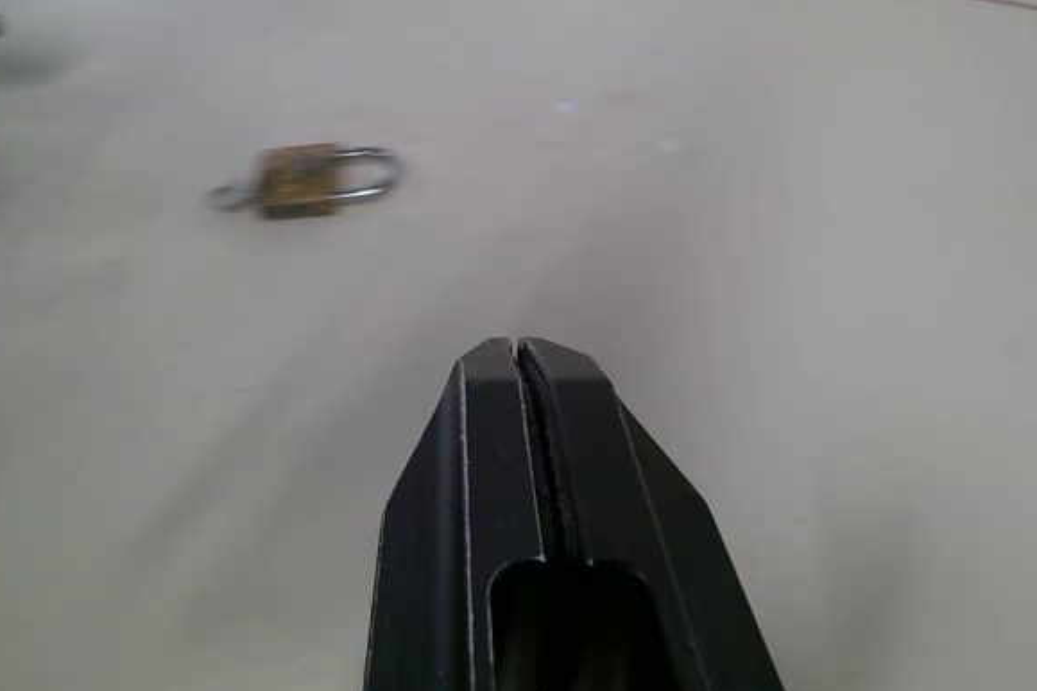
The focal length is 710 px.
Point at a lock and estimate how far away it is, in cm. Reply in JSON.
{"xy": [321, 179], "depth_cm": 20.5}
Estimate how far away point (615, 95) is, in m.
0.208
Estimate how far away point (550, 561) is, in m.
0.061
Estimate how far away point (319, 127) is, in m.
0.218
